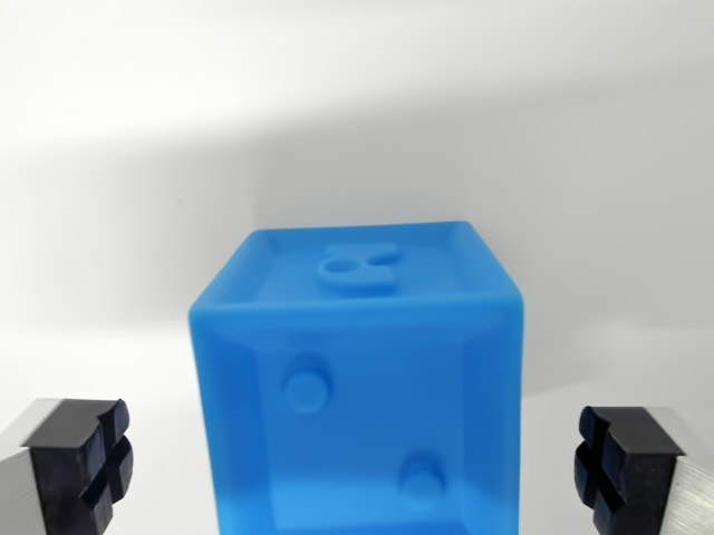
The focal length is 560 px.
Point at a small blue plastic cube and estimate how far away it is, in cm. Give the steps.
Location: (358, 348)
Endpoints: (200, 378), (520, 378)
Apparent span = 520 − 200 = 320 px
Real span ≈ 5.3 cm
Distance = focal length × real span ÷ apparent span = 560 × 5.3 ÷ 320 = 9.3 cm
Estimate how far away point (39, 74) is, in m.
0.128
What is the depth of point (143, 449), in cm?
15.6
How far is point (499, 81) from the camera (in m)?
0.128
